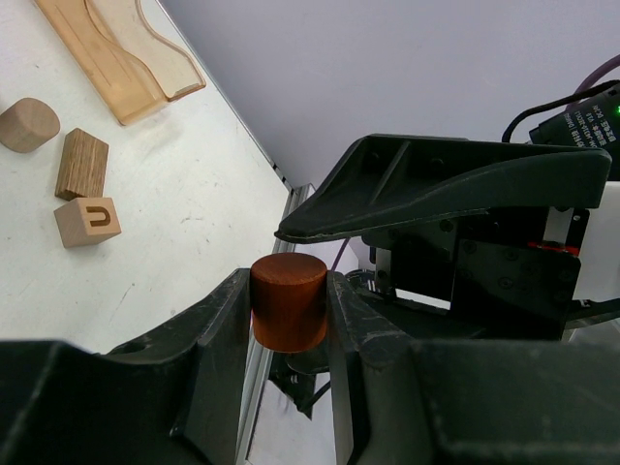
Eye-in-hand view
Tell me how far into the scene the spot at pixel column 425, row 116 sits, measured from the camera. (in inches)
About 24.2 in.
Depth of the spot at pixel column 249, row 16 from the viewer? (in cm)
About 54.0 cm.
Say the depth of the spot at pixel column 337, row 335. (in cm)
About 8.3 cm.
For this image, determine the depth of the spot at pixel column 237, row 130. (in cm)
About 56.6 cm.
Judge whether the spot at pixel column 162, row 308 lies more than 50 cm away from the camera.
No.
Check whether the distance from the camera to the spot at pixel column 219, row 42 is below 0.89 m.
Yes.
